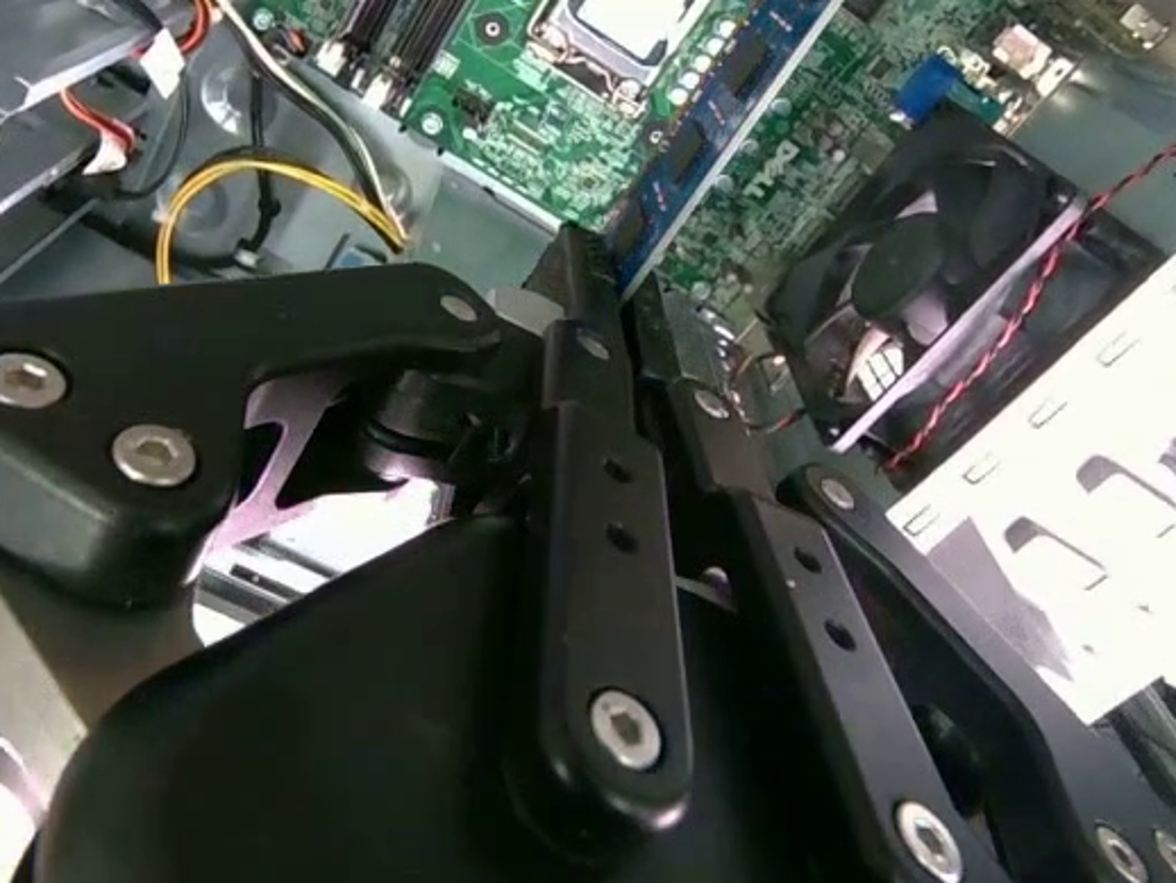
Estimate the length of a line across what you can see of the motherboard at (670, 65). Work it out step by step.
Physical size: about 26.0 cm
Edge pixels: (316, 65), (1070, 65)
Apparent size = 1070 - 316 = 754 px
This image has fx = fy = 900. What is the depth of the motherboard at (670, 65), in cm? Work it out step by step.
Distance = focal length * physical size / apparent size = 900 * 26.0 / 754 = 31.0 cm
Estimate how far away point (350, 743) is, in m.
0.063
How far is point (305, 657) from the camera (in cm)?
6.7
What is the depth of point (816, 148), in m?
0.352
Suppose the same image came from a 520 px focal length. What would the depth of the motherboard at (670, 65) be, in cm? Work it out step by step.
Distance = focal length * physical size / apparent size = 520 * 26.0 / 754 = 17.9 cm
